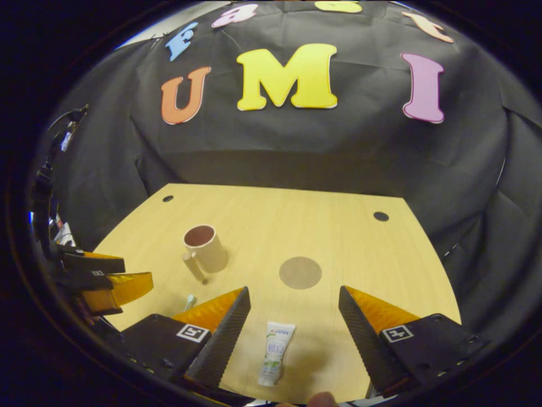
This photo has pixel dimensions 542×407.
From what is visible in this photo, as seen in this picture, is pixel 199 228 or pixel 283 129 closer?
pixel 199 228

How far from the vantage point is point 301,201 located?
0.698 m

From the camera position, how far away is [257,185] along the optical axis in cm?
77.5

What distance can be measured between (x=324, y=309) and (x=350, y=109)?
2.052 feet

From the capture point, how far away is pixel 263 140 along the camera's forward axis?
0.619m

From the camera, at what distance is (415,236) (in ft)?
1.493

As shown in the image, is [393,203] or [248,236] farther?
[393,203]

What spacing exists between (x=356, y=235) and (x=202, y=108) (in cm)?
77.7

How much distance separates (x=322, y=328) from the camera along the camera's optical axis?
258 mm

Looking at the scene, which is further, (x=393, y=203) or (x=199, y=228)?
(x=393, y=203)

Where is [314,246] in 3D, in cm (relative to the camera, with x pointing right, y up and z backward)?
(11.7, -13.4, -47.5)

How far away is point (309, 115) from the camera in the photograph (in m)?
0.518

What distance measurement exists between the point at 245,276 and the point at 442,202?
80.6 cm

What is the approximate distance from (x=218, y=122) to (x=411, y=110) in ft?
2.274

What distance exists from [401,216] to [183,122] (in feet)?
3.348

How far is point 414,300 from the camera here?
0.848ft

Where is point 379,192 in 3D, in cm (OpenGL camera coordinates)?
(41.8, 5.2, -60.9)

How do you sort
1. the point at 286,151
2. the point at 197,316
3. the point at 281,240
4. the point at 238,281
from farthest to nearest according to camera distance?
the point at 286,151
the point at 281,240
the point at 238,281
the point at 197,316

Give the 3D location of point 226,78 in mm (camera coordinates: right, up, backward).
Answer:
(-190, 523, -508)

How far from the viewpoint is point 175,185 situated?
0.912 meters

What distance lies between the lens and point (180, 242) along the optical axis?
505mm

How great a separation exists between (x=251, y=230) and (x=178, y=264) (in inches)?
9.89

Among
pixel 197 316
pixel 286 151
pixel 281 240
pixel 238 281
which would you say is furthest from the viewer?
pixel 286 151
